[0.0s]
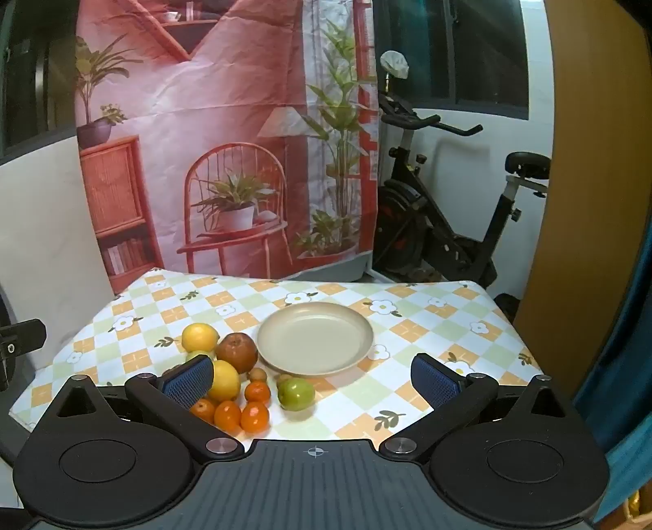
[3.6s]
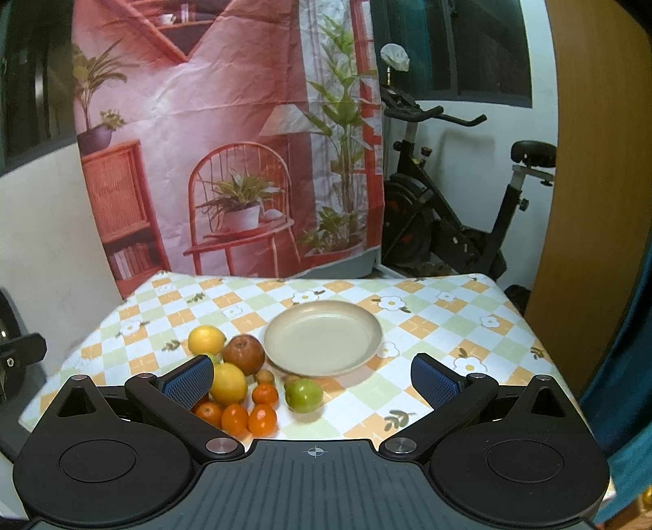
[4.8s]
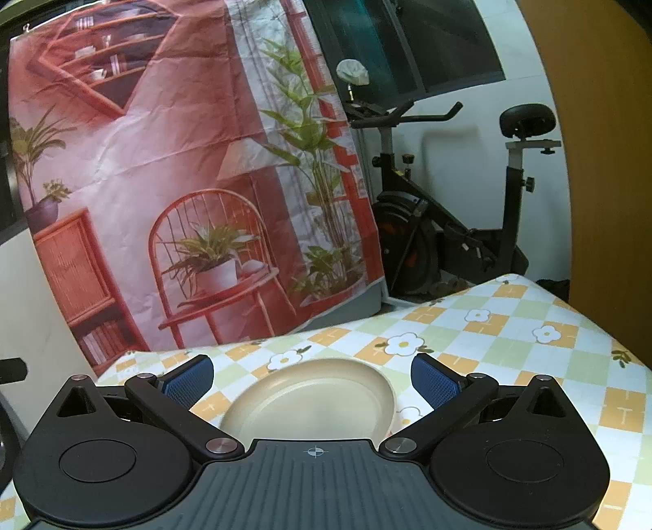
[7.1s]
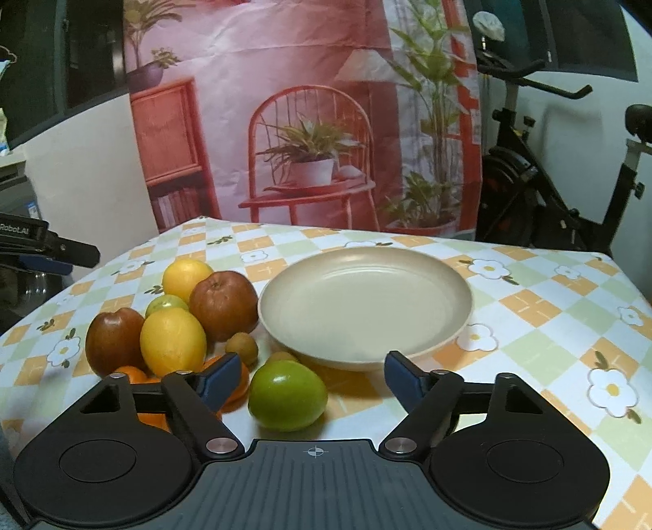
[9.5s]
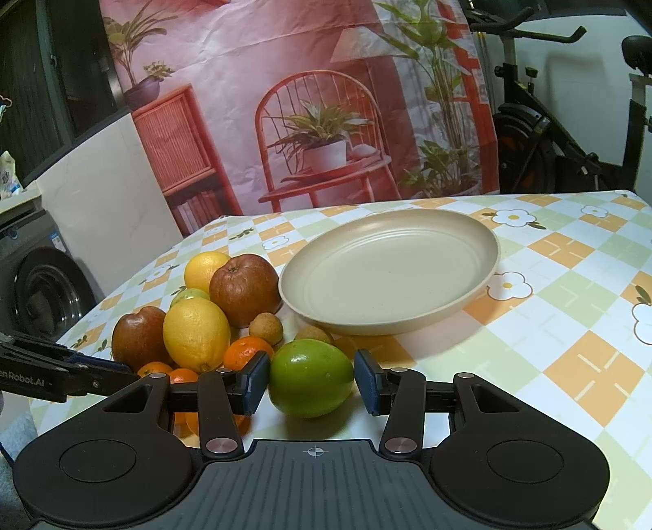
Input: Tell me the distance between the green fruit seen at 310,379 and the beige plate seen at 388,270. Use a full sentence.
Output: A string stretched from the green fruit seen at 310,379 to the beige plate seen at 388,270 would measure 169 mm.
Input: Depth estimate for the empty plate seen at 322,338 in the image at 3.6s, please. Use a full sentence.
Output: The depth of the empty plate seen at 322,338 in the image at 3.6s is 514 mm.
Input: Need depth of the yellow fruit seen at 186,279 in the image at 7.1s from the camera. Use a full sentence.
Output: The range from the camera to the yellow fruit seen at 186,279 in the image at 7.1s is 306 mm.
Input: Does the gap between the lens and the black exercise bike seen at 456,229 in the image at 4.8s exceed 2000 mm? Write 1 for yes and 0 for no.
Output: 0
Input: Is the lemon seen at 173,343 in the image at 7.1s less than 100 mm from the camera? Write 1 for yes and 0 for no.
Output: 0
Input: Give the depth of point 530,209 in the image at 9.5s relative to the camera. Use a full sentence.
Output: Point 530,209 in the image at 9.5s sits 297 mm from the camera.
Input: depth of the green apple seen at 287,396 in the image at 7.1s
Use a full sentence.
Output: The z-distance from the camera to the green apple seen at 287,396 in the image at 7.1s is 164 mm.
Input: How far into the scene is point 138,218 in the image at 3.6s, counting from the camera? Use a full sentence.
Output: Seen from the camera, point 138,218 in the image at 3.6s lies at a depth of 881 mm.
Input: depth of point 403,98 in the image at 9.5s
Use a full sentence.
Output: Point 403,98 in the image at 9.5s has a depth from the camera of 858 mm.
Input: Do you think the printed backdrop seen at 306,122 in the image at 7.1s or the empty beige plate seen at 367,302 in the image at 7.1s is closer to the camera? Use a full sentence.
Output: In the comparison between the printed backdrop seen at 306,122 in the image at 7.1s and the empty beige plate seen at 367,302 in the image at 7.1s, the closer to the camera is the empty beige plate.
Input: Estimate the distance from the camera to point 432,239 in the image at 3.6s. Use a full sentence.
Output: Measured from the camera, point 432,239 in the image at 3.6s is 1416 mm away.
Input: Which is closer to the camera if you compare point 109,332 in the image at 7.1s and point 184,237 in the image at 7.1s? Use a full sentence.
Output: When point 109,332 in the image at 7.1s and point 184,237 in the image at 7.1s are compared by distance to the camera, the closer is point 109,332 in the image at 7.1s.
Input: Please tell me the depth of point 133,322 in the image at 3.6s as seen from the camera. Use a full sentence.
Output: The range from the camera to point 133,322 in the image at 3.6s is 593 mm.
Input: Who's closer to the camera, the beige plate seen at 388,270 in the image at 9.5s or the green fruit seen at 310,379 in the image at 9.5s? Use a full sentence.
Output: Of the beige plate seen at 388,270 in the image at 9.5s and the green fruit seen at 310,379 in the image at 9.5s, the lower depth value goes to the green fruit.
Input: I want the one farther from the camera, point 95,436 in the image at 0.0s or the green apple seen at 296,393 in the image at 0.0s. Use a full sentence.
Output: When point 95,436 in the image at 0.0s and the green apple seen at 296,393 in the image at 0.0s are compared by camera distance, the farther is the green apple seen at 296,393 in the image at 0.0s.
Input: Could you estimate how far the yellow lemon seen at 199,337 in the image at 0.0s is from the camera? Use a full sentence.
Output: The estimated depth of the yellow lemon seen at 199,337 in the image at 0.0s from the camera is 471 mm.
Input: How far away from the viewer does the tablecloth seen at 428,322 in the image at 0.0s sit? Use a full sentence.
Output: The camera sees the tablecloth seen at 428,322 in the image at 0.0s at a depth of 554 mm.
